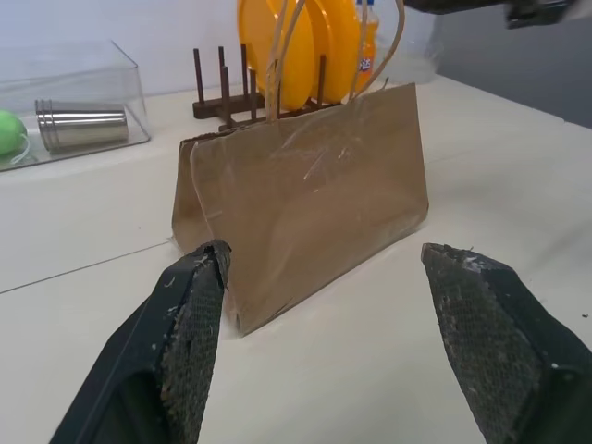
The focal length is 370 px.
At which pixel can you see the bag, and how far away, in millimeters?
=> (304, 203), 259 millimetres
